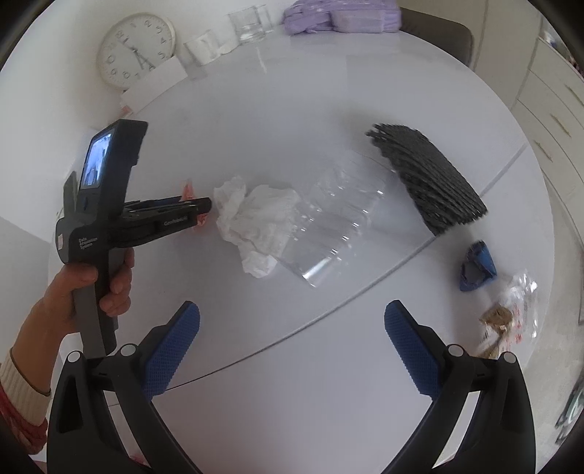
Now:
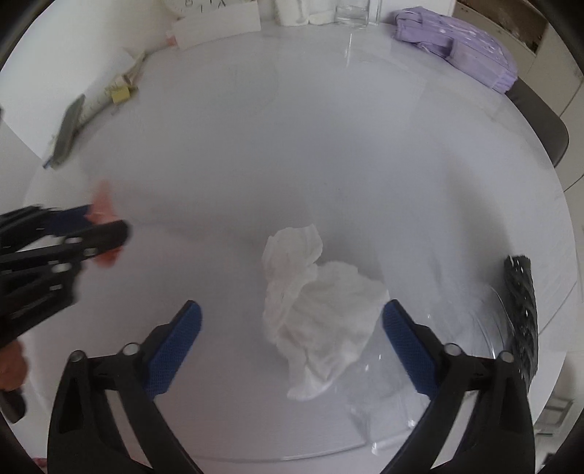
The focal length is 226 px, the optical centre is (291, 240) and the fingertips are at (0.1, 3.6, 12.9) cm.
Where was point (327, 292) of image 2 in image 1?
[253, 202]
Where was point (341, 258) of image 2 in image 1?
[260, 184]
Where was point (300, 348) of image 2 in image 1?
[247, 241]
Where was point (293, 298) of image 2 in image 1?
[234, 213]
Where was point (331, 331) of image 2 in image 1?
[259, 220]
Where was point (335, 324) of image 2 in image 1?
[260, 216]
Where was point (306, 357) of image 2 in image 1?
[252, 245]
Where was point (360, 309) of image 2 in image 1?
[272, 203]
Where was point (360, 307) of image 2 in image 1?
[274, 203]
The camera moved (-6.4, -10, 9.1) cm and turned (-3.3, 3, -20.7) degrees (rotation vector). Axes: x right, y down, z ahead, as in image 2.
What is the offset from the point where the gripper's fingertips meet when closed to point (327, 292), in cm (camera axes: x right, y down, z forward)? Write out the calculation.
Same point in image 1: (253, 202)
Lens distortion: small
With the camera's turn undone = (253, 202) rotated by (3.3, -3, 20.7) degrees = (259, 175)
Disparity in y = 175 - 292 = -117 px
Pixels from centre = 175 - 240 = -65 px
Depth = (focal length * move down - pixels from centre * move ahead) / disparity = (226 * (-10) - (-65) * 9.1) / (-117) = (-2260 - (-591.5)) / (-117) = -1668.5 / (-117) = 14.3 cm
Right of the camera ≈ 2.4 cm
Down from the camera ≈ 3.4 cm
Offset = (right, down, depth) - fingertips = (2.4, 3.4, 14.3) - (0.1, 3.6, 12.9) = (2.3, -0.2, 1.4) cm
Between the fingers? maybe
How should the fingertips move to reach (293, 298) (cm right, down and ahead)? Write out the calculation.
Same point in image 1: (234, 213)
Lens distortion: small
With the camera's turn undone = (234, 213) rotated by (3.3, -3, 20.7) degrees = (237, 178)
Disparity in y = 178 - 298 = -120 px
Pixels from centre = 178 - 240 = -62 px
Depth = (focal length * move down - pixels from centre * move ahead) / disparity = (226 * (-10) - (-62) * 9.1) / (-120) = (-2260 - (-564.2)) / (-120) = -1695.8 / (-120) = 14.1 cm
Right of the camera = (x - centre x) * depth / focal length = (293 - 291) * 14.1 / 226 = 0.1 cm
Down from the camera = (y - centre y) * depth / focal length = (298 - 240) * 14.1 / 226 = 3.6 cm
Offset = (right, down, depth) - fingertips = (0.1, 3.6, 14.1) - (0.1, 3.6, 12.9) = (0.0, 0.0, 1.2) cm
Between the fingers? maybe
